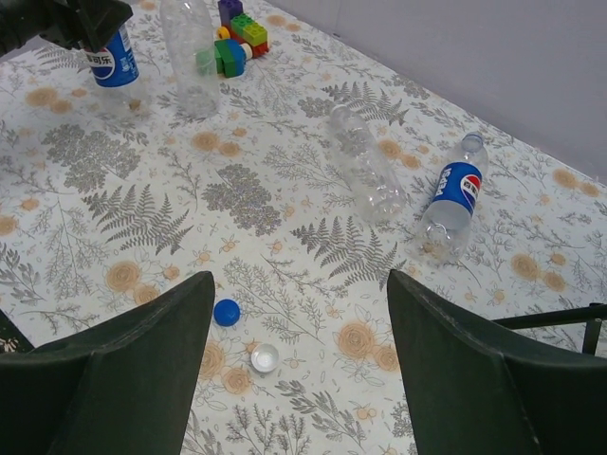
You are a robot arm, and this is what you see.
Input: Judging by the camera image, is 'the gripper is not to the right of the Pepsi-labelled bottle at <443, 231>' false or true?
Output: True.
Input: Swinging the camera left or right: which one points it more away from the Pepsi-labelled bottle at <443, 231>?
Output: Left.
